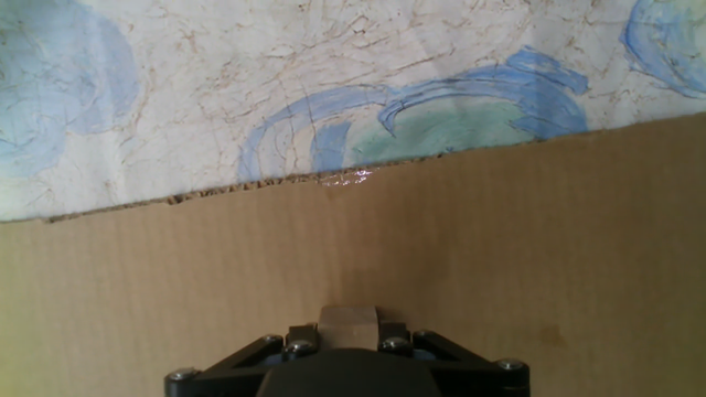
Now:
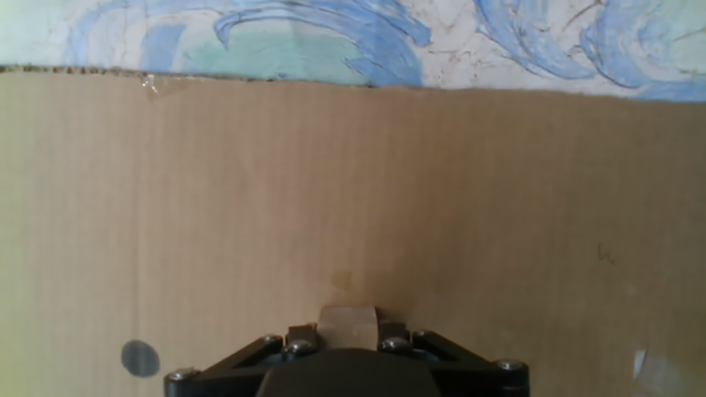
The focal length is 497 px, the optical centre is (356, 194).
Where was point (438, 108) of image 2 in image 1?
[610, 149]
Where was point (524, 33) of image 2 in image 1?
[676, 63]
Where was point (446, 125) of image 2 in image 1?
[621, 163]
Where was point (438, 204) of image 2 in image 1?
[629, 240]
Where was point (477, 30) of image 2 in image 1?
[631, 68]
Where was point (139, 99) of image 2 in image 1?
[319, 199]
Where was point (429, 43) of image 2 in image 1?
[588, 89]
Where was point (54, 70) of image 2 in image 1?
[231, 189]
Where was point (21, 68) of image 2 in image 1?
[198, 194]
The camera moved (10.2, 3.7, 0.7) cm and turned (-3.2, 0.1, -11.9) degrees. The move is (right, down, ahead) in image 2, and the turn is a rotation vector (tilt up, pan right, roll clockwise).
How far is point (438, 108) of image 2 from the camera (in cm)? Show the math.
In image 1: (610, 149)
Lens distortion: small
With the camera's turn undone = (610, 149) rotated by (3.2, -0.1, 11.9) degrees = (617, 175)
Parallax in x = 617 - 438 = 179 px
Pixels from centre = 617 - 356 = 261 px
Depth = (focal length * move right - pixels from centre * move ahead) / parallax = (497 * 10.2 - 261 * 0.7) / 179 = (5069.4 - 182.7) / 179 = 4886.7 / 179 = 27.3 cm
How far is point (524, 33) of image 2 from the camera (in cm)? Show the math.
In image 1: (676, 63)
Lens distortion: small
With the camera's turn undone = (676, 63) rotated by (3.2, -0.1, 11.9) degrees = (702, 103)
Parallax in x = 702 - 524 = 178 px
Pixels from centre = 702 - 356 = 346 px
Depth = (focal length * move right - pixels from centre * move ahead) / parallax = (497 * 10.2 - 346 * 0.7) / 178 = (5069.4 - 242.2) / 178 = 4827.2 / 178 = 27.1 cm
